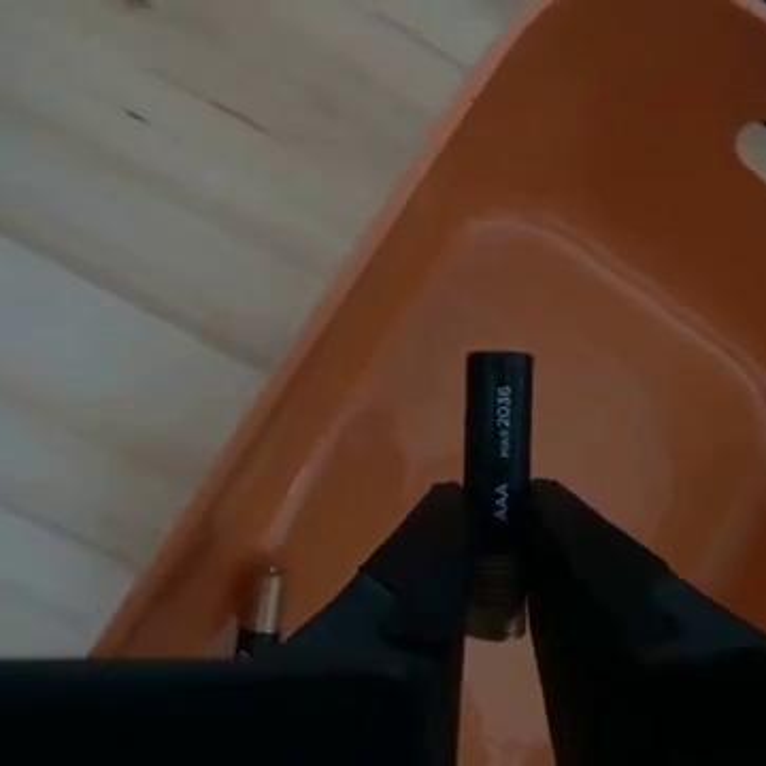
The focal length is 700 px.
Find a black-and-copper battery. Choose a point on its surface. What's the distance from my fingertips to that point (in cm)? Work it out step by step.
Where the fingertips would meet: pixel (477, 503), depth ≈ 10.9 cm
Black-and-copper battery: pixel (498, 405), depth ≈ 10.1 cm
Forward = object depth − fingertip depth = 10.1 − 10.9 = -0.8 cm
Right of the fingertips ≈ 0.2 cm
Down from the fingertips ≈ -1.6 cm
Total distance = √(forward² + right² + down²) = √((-0.8)² + 0.2² + (-1.6)²) = 1.8 cm
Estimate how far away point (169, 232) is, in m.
0.169
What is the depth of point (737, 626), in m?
0.061
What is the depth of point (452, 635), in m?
0.064
